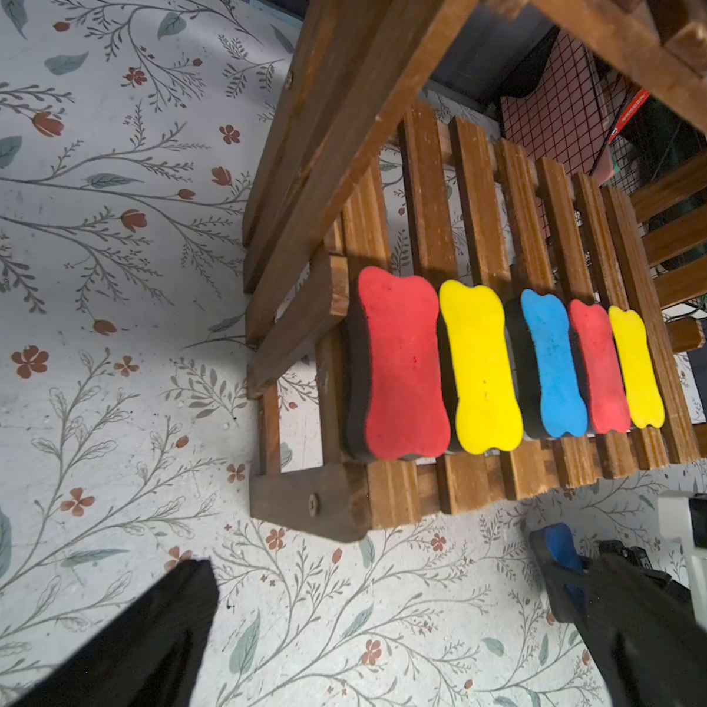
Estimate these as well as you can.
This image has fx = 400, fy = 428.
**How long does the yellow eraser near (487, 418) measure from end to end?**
6.6 cm

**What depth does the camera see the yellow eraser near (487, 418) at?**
16.5 cm

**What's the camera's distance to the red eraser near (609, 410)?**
20.8 cm

